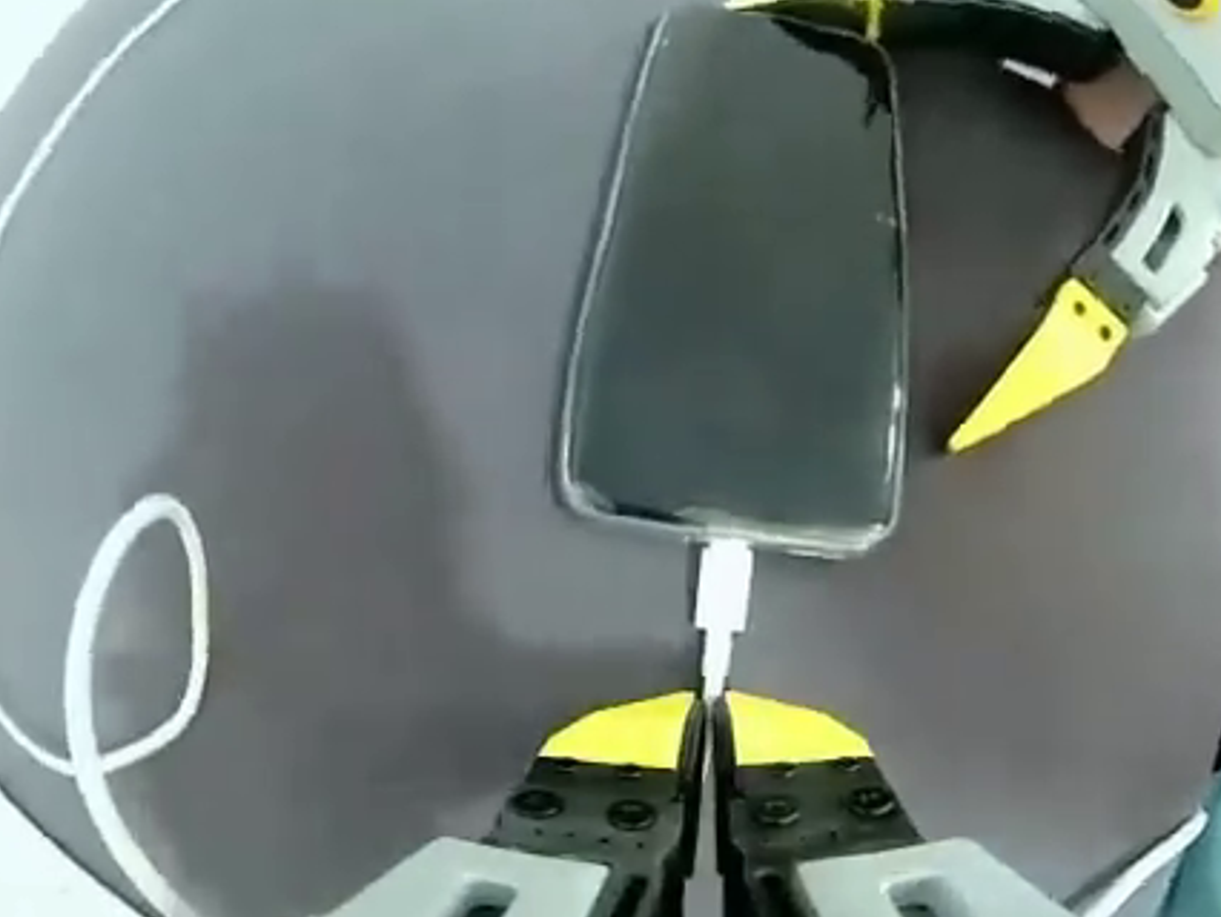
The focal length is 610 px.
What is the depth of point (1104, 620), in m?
0.14
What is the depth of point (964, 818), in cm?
12.1
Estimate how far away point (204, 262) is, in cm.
13.1
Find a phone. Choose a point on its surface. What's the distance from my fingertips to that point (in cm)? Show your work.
Where the fingertips would meet: pixel (683, 659), depth: about 12.4 cm
Phone: pixel (738, 353), depth: about 13.8 cm
Ahead = object depth - fingertip depth = 13.8 - 12.4 = 1.4 cm
Right of the fingertips: about 1.2 cm
Down from the fingertips: about -6.7 cm
Total distance = sqrt(ahead^2 + right^2 + down^2) = sqrt(1.4^2 + 1.2^2 + (-6.7)^2) = 6.9 cm
